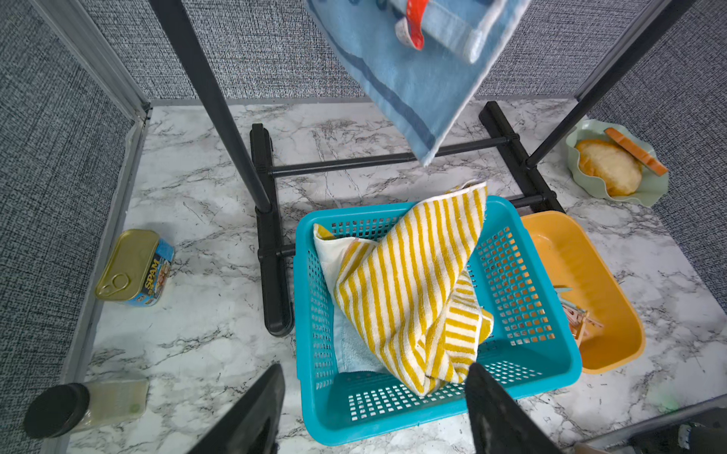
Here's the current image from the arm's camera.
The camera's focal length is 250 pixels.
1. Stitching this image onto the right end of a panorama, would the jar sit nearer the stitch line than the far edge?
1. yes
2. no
1.
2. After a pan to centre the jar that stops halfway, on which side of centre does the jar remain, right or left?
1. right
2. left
2.
